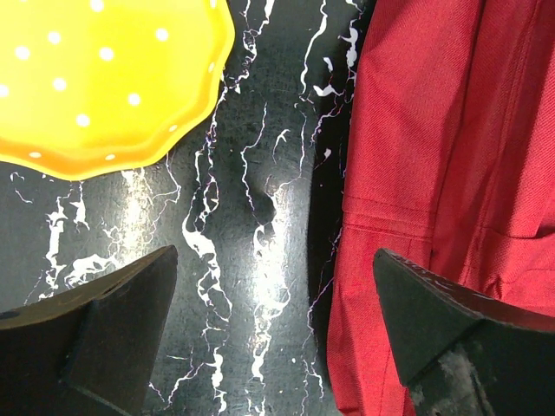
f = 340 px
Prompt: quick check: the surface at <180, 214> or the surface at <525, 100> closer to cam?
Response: surface at <525, 100>

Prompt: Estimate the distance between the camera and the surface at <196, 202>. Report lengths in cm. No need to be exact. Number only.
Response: 25

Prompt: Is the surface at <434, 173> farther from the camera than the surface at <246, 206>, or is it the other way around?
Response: surface at <246, 206>

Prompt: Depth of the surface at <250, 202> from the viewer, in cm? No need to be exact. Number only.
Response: 26

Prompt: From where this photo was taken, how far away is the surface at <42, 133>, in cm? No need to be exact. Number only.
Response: 22

